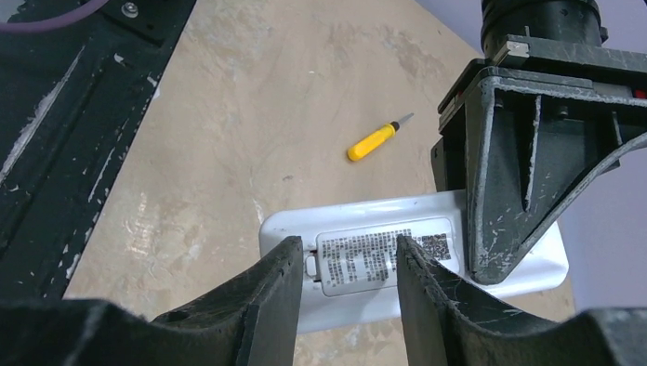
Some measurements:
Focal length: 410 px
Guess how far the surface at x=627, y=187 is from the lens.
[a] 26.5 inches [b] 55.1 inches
a
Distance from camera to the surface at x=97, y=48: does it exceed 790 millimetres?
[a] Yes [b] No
b
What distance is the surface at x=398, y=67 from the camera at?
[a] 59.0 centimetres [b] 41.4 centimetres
a
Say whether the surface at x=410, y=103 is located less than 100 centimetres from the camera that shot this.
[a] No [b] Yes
b
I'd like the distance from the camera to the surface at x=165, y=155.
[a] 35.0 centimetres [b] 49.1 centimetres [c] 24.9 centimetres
a
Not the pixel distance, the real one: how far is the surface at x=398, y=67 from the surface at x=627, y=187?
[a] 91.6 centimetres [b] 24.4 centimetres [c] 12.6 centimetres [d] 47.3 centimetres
d
